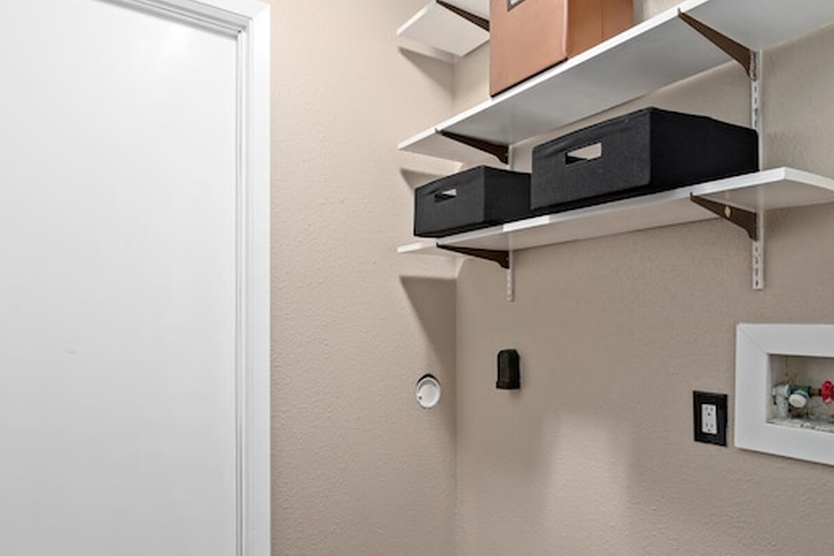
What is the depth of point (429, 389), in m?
2.174
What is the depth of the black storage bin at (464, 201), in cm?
161.7
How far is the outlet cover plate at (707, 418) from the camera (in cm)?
138.9
